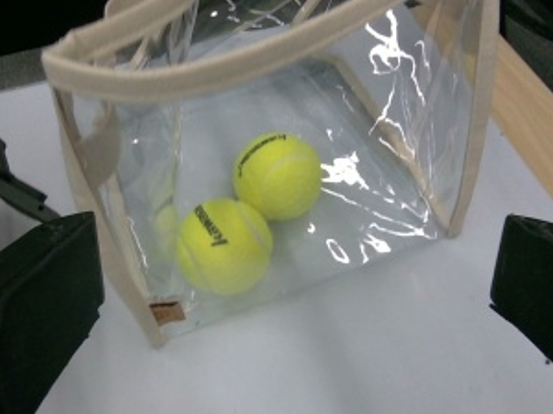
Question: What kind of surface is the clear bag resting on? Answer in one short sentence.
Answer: It is resting on a smooth, pale, whitish surface.

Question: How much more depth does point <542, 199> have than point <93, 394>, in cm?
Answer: 8

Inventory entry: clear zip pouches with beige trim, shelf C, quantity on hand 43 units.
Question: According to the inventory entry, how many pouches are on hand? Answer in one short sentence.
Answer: There are 43 units on hand.

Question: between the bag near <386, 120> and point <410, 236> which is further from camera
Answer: bag near <386, 120>

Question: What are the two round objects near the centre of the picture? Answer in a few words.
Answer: Yellow tennis balls

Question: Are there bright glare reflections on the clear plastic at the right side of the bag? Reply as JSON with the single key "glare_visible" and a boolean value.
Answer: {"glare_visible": true}

